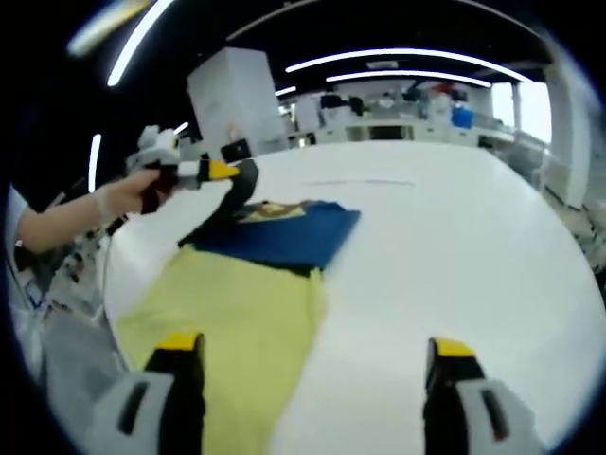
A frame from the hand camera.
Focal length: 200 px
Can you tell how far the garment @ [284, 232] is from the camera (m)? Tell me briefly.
0.33 meters, roughly.
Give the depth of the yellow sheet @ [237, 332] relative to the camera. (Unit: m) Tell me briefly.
The camera is 0.20 meters from the yellow sheet @ [237, 332].
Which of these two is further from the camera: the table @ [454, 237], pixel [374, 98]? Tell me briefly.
Pixel [374, 98], by depth.
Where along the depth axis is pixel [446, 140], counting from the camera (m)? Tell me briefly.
I'd say 1.62 meters.
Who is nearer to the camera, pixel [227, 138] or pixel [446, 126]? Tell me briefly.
Pixel [446, 126] is closer.
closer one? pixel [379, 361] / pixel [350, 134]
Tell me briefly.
Going with pixel [379, 361].
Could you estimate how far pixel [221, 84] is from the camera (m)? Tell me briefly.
Somewhere near 2.07 meters.
